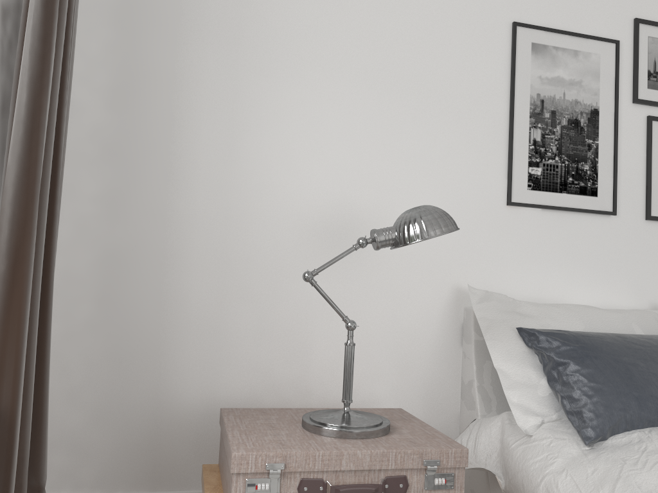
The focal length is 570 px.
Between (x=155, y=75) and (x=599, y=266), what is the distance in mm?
2030

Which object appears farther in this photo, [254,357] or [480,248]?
[480,248]

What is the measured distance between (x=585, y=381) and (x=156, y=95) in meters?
1.79

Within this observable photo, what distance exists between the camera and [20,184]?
1.36m

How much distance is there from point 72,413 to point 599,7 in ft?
9.16

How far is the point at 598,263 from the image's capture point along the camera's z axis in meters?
2.54

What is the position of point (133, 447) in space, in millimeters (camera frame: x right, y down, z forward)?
(-695, 716, 2032)

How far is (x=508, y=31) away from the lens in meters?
2.49

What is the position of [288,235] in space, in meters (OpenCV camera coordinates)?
(-0.16, -0.04, 2.21)

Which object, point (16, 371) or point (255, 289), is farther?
point (255, 289)

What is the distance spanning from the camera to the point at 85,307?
2.02 m

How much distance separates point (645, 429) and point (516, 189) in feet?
3.58

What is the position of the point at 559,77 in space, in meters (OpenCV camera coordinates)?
(1.02, -0.75, 2.53)

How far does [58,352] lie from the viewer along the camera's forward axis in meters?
1.99

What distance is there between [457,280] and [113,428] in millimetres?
1435

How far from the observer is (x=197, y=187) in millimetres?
2136

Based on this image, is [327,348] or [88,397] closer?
[88,397]

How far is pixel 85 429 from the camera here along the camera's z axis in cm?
200

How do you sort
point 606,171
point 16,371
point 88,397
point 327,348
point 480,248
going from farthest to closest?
point 606,171 → point 480,248 → point 327,348 → point 88,397 → point 16,371

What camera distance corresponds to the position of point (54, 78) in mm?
1477

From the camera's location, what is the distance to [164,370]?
2.07 meters

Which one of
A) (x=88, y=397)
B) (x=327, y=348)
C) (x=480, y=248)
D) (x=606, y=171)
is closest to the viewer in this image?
(x=88, y=397)

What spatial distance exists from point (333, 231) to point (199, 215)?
1.70 feet
